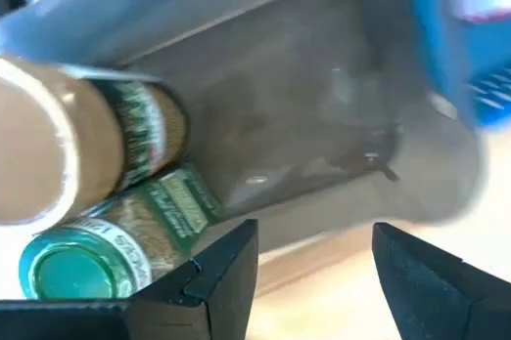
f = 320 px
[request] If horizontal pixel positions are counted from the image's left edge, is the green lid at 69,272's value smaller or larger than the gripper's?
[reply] smaller
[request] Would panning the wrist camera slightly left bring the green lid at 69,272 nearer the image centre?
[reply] yes
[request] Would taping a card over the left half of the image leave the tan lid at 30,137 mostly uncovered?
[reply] no
